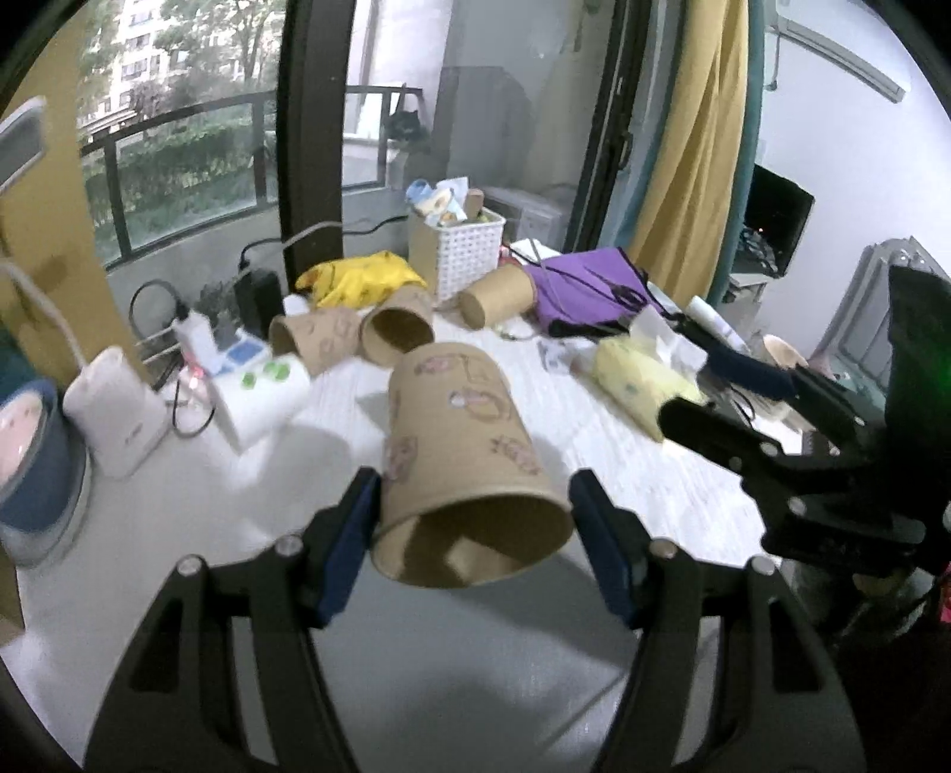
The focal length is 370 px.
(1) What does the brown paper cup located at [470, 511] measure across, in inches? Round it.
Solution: 2 inches
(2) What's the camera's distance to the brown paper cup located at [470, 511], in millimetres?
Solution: 145 millimetres
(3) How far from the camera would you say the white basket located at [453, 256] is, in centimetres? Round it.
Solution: 41 centimetres
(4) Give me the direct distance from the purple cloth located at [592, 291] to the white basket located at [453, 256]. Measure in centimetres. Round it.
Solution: 20 centimetres
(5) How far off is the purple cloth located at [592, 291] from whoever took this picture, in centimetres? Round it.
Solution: 47 centimetres
